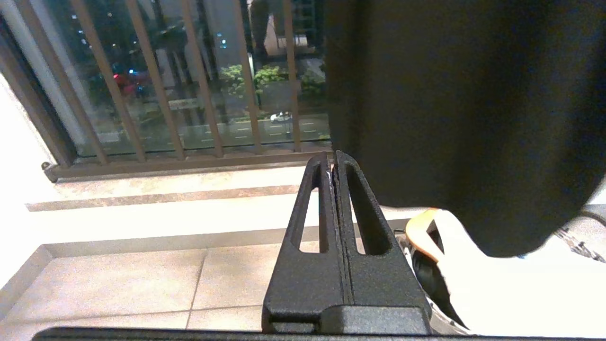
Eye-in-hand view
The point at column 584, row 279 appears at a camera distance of 55 cm.
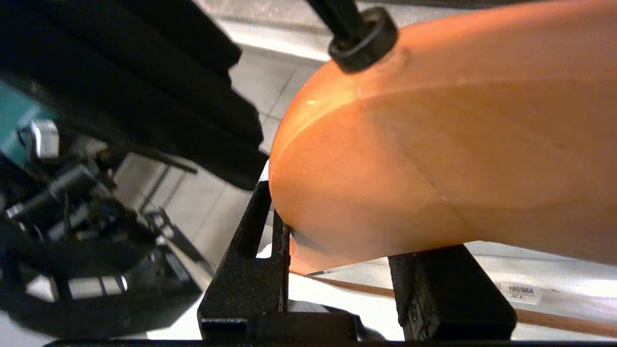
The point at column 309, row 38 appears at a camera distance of 93 cm.
